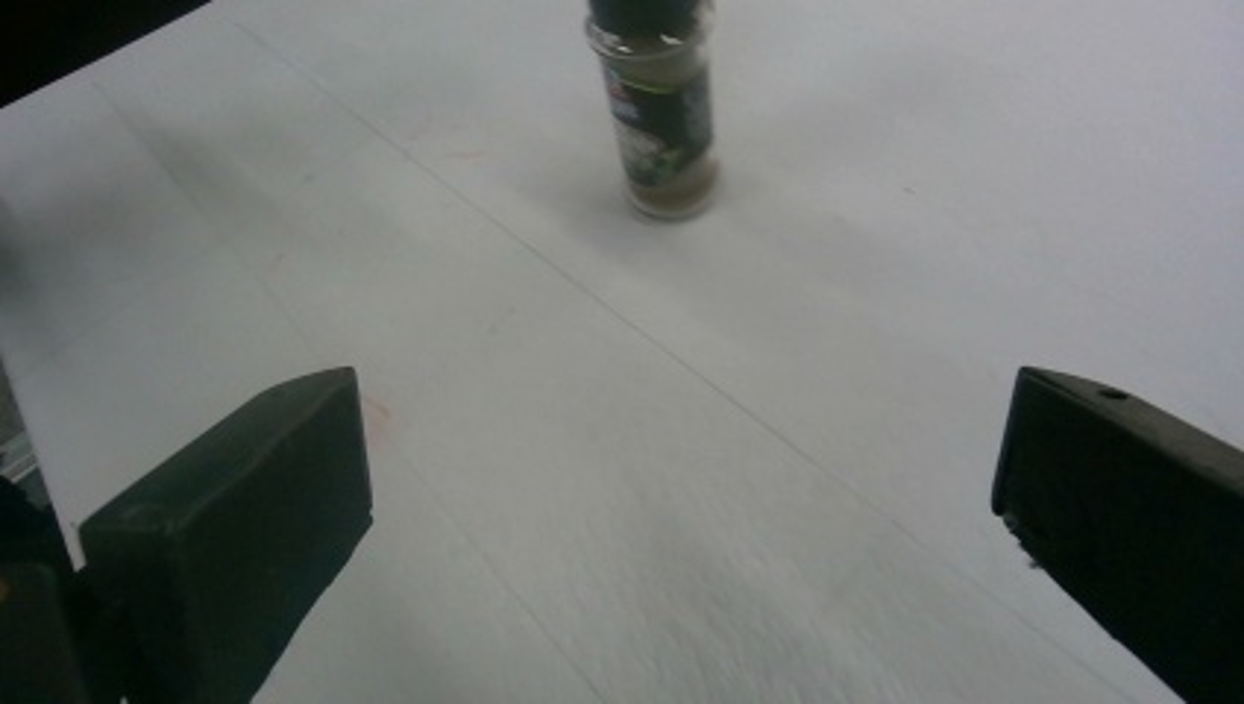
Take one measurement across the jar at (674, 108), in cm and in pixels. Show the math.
Actual span ≈ 3.6 cm
Opposite edges: (608, 108), (711, 108)
Span in pixels = 711 - 608 = 103 px
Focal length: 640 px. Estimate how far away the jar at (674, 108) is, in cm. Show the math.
Depth = focal length · actual span / span in pixels = 640 · 3.6 / 103 = 22.4 cm
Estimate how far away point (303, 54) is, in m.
0.387
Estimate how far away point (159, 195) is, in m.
0.334
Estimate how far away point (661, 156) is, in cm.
23.4
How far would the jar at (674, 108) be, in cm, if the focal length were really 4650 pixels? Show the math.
Depth = focal length · actual span / span in pixels = 4650 · 3.6 / 103 = 162.5 cm
